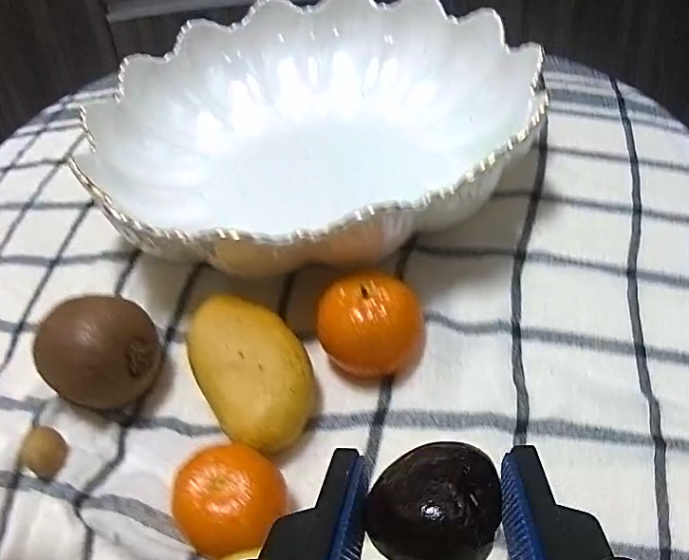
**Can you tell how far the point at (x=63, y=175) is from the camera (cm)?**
I'd estimate 42.3 centimetres.

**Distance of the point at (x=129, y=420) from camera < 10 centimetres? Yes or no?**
no

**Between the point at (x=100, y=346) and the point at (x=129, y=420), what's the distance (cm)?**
About 4.3 centimetres, straight-line.

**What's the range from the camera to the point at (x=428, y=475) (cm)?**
Roughly 11.2 centimetres from the viewpoint.

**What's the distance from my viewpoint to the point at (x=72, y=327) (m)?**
I'd estimate 0.247 metres.

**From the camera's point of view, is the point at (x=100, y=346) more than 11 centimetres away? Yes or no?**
yes

